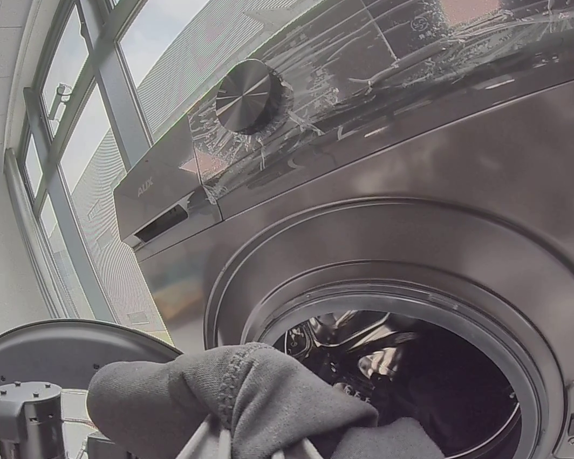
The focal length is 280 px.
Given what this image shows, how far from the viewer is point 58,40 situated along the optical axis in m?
1.558

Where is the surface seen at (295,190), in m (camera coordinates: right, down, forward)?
(0.007, -0.031, 0.224)

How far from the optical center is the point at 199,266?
309 mm

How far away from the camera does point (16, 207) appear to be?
8.381 ft

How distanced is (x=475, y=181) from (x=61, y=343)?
0.416 metres

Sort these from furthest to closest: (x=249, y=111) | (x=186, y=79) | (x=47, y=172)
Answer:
(x=47, y=172) → (x=186, y=79) → (x=249, y=111)

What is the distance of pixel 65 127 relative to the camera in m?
1.772

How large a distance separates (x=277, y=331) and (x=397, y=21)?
0.278 meters

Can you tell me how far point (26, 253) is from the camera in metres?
2.553

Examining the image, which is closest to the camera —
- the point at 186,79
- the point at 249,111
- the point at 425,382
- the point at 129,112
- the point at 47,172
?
the point at 249,111

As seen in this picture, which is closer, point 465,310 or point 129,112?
point 465,310

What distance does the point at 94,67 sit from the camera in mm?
1208

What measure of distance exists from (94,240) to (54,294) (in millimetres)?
1483

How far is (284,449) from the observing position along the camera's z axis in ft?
0.205

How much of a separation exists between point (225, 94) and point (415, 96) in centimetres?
14.8

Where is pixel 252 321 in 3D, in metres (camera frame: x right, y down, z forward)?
(-0.036, 0.101, 0.296)

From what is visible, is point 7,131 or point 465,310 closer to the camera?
point 465,310

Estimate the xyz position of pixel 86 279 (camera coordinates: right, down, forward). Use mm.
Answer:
(-1793, 417, 2088)

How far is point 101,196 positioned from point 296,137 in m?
2.005

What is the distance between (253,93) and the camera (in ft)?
0.691

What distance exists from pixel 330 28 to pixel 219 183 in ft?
0.516

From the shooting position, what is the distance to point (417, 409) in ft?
1.213
